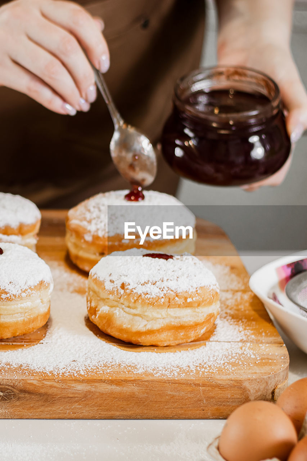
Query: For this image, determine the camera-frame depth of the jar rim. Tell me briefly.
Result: Roughly 607 mm.
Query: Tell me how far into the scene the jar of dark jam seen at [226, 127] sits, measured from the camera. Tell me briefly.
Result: 549 mm.
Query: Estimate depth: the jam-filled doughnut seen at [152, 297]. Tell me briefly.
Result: 526 mm.
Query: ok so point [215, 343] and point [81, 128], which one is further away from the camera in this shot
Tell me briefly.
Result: Point [81, 128] is more distant.
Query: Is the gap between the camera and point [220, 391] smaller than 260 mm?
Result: No.
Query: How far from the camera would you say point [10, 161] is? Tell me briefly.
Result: 790 mm or so.
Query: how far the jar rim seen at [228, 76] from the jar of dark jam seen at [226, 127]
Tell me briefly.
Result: Roughly 76 mm in a straight line.
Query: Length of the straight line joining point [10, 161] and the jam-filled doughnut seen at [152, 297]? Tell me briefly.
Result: ~324 mm
